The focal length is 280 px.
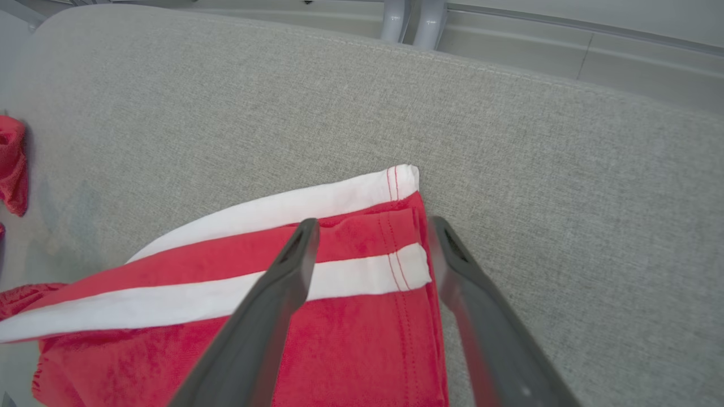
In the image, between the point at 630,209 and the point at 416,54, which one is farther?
the point at 416,54

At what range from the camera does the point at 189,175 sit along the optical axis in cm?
21.3

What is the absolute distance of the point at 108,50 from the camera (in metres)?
0.272

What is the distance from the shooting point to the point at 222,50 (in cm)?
23.5

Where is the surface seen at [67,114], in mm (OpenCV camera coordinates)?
(-297, -88, 266)

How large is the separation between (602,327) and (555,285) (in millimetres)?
29

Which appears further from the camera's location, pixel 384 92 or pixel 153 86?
pixel 153 86

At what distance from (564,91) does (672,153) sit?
67 millimetres

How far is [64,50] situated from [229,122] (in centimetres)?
27.0

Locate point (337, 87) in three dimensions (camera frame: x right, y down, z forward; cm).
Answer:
(-1.8, -8.3, 20.2)

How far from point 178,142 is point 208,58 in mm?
78

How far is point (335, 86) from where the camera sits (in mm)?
203

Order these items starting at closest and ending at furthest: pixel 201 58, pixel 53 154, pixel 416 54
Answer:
pixel 416 54
pixel 201 58
pixel 53 154

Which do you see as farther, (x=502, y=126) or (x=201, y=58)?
(x=201, y=58)

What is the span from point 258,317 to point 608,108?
0.204m

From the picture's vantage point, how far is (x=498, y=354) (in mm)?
61

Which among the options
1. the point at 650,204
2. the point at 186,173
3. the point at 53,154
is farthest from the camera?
the point at 53,154

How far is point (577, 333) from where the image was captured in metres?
0.141

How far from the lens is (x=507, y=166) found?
0.544 feet

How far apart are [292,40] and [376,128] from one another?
10.5cm

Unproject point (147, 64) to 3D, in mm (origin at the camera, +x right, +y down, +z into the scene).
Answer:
(-199, -128, 252)

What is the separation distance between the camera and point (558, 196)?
15.6 cm

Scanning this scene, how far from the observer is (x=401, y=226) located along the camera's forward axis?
16.6cm
